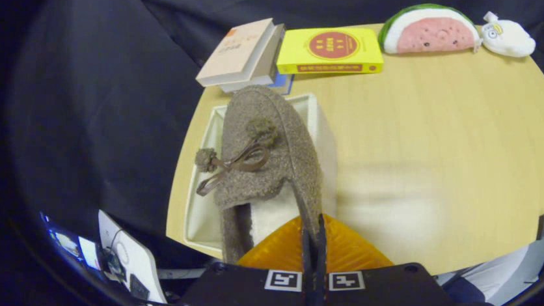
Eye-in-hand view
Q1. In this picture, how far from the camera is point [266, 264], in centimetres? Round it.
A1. About 9 cm

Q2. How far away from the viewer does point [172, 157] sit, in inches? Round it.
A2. About 37 in

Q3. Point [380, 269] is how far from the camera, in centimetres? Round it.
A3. About 7 cm

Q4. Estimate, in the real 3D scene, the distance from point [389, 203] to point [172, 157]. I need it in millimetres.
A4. About 945 mm

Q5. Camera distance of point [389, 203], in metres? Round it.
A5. About 0.31 m

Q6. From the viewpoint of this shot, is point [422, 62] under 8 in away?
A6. No

